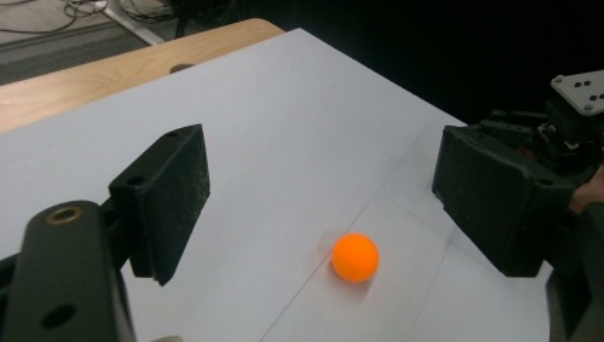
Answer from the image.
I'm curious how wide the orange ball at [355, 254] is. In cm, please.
3.7 cm
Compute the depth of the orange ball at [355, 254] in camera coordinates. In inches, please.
9.8 in
